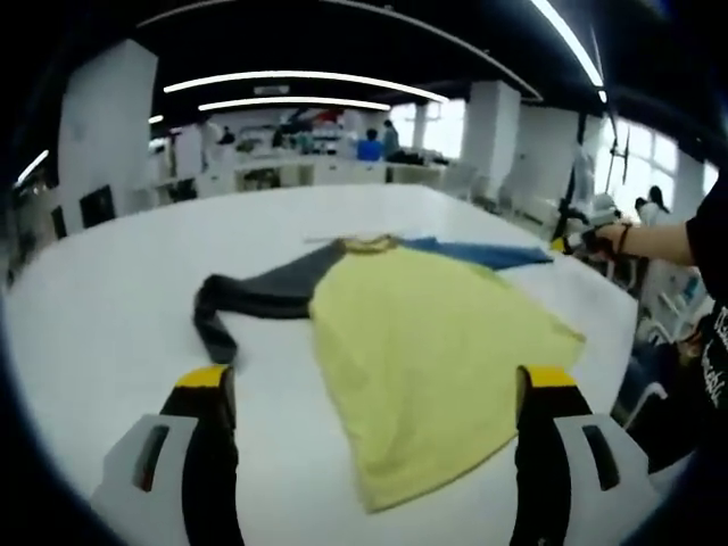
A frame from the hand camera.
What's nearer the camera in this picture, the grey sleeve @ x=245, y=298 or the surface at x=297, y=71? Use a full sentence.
Of the grey sleeve @ x=245, y=298 and the surface at x=297, y=71, the one in front from the camera's view is the grey sleeve @ x=245, y=298.
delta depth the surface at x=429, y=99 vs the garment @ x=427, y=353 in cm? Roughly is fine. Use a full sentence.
Measured from the camera, the surface at x=429, y=99 sits behind the garment @ x=427, y=353 by 467 cm.
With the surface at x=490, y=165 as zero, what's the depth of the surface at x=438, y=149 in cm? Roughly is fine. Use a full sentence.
Subtracting the depth of the surface at x=490, y=165 from that of the surface at x=438, y=149 gives 140 cm.
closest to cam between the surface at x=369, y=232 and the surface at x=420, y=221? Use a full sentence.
Of the surface at x=420, y=221 and the surface at x=369, y=232, the one nearer the lens is the surface at x=369, y=232.
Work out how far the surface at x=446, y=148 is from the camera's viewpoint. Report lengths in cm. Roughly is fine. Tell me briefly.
The surface at x=446, y=148 sits 487 cm from the camera.
